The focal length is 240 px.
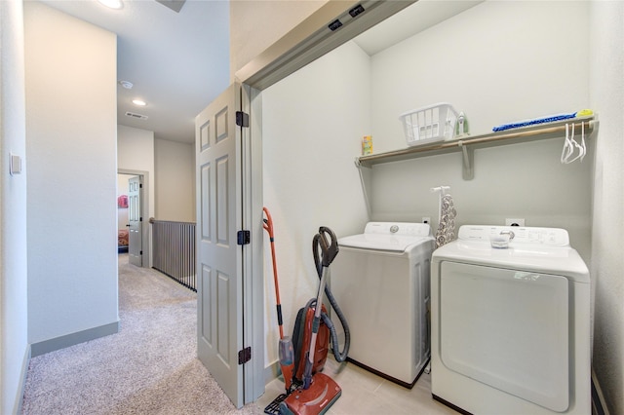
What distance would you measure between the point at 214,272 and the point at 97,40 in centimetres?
261

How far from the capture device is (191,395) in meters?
1.61

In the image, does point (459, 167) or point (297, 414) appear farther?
point (459, 167)

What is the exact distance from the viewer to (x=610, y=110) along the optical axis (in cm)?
127

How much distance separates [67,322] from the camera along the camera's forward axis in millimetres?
2232

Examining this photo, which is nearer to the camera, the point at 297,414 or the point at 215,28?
the point at 297,414

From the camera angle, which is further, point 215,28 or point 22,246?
point 215,28

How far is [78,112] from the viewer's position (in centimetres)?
230

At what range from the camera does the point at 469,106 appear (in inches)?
89.1

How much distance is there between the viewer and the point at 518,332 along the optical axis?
4.12ft

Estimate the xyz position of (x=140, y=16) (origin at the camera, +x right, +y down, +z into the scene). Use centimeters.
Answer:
(-159, -178, 227)

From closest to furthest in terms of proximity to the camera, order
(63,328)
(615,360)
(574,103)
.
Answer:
1. (615,360)
2. (574,103)
3. (63,328)

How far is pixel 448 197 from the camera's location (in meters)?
2.01

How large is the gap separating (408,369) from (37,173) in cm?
335

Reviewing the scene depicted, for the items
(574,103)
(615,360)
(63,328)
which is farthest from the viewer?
(63,328)

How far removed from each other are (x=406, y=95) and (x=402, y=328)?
7.53 feet

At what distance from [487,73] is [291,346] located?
275cm

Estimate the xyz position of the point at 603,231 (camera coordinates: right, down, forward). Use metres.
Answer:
(1.68, 0.14, 1.41)

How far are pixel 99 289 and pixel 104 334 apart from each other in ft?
1.48

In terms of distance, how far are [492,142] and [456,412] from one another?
195 centimetres

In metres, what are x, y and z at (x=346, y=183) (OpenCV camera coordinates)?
(0.36, -0.25, 2.51)

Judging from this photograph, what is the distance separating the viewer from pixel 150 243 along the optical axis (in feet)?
17.3

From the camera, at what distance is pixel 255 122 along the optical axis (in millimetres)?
1577
